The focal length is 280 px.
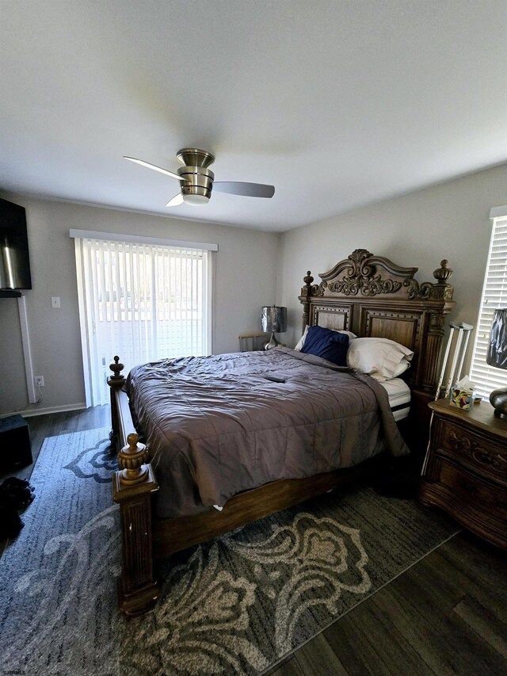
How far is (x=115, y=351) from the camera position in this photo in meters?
3.55

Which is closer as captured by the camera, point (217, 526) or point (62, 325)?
point (217, 526)

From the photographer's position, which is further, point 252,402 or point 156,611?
point 252,402

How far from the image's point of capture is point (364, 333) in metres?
2.95

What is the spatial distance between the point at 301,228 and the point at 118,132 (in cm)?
283

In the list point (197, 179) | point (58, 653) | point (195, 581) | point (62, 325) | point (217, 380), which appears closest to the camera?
point (58, 653)

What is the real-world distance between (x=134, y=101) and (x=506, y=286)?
262 cm

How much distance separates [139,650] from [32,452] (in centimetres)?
205

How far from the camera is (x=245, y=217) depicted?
11.7 ft

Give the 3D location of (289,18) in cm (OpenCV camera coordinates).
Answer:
(13, -111, 98)

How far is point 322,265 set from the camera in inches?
146

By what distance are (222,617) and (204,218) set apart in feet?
12.3

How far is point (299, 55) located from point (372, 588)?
2418mm

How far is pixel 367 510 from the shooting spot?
190cm

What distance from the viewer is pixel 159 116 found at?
5.06 ft

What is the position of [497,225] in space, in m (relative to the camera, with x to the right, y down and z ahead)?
(1.79, -0.82, 2.06)

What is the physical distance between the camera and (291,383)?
7.15 ft

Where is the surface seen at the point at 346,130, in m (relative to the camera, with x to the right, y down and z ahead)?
(0.54, -1.21, 1.63)

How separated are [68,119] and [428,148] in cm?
219

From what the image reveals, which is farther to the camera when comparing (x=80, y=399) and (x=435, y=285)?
(x=80, y=399)

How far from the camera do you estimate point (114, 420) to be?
253 centimetres

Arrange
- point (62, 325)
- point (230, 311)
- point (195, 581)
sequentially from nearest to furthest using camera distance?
1. point (195, 581)
2. point (62, 325)
3. point (230, 311)

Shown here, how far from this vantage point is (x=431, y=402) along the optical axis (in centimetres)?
206
